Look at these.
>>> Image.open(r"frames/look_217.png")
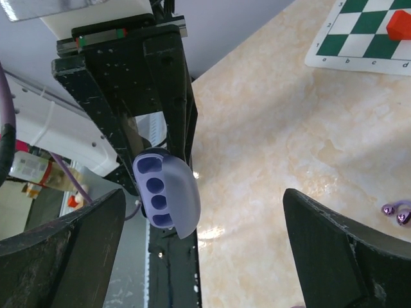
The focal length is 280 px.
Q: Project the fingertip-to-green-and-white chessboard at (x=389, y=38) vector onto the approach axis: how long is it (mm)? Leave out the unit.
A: 266
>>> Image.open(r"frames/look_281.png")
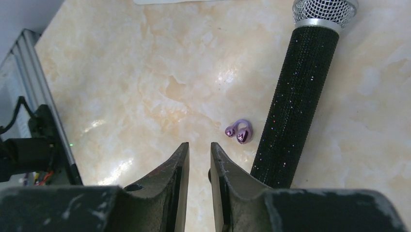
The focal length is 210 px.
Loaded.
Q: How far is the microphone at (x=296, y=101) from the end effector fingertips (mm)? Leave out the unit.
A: 94
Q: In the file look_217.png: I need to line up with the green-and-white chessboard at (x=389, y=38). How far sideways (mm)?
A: right: 235
